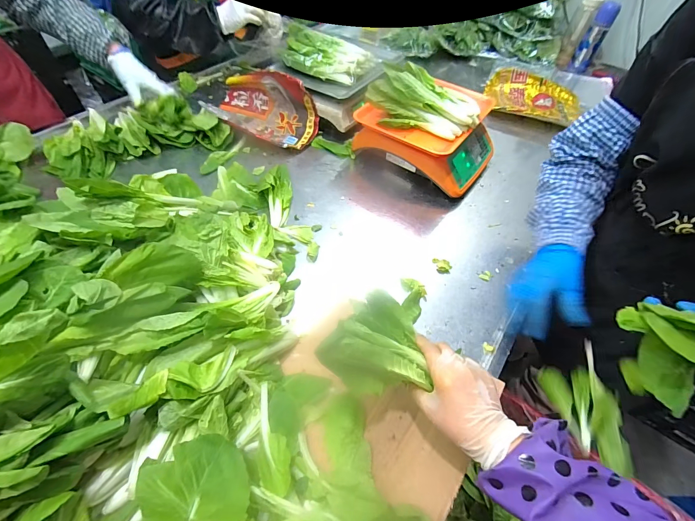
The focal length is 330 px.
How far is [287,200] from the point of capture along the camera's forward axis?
0.690 m

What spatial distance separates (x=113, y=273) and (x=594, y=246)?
0.737m

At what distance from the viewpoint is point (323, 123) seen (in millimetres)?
859

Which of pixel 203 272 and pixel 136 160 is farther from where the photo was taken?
pixel 136 160

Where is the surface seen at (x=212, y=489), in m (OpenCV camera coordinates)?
(-0.137, 0.232, 0.337)

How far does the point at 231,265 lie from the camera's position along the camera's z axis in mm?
512

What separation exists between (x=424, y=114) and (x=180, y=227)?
0.514m

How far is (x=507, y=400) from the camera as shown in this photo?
84.5 cm

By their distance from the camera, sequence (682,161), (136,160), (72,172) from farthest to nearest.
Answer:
(136,160), (72,172), (682,161)

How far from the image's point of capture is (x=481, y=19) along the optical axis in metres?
1.175

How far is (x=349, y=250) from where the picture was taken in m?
0.652

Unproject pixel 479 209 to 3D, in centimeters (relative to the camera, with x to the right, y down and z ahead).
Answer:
(28.9, -11.2, 72.5)

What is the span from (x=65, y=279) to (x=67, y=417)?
6.00 inches

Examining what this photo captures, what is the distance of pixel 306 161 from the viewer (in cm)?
80.2

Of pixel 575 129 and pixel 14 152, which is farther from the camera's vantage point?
pixel 14 152

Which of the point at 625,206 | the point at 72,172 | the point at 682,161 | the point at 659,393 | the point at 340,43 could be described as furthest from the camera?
the point at 340,43

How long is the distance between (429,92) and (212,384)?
2.151 ft

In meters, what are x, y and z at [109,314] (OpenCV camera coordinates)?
(-0.272, 0.062, 0.381)

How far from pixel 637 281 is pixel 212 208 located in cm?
69.2

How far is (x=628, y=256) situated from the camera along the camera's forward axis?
521 millimetres

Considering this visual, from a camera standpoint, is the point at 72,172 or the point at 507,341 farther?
the point at 72,172

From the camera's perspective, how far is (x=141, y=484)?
334 mm

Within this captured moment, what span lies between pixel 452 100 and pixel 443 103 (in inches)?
1.06
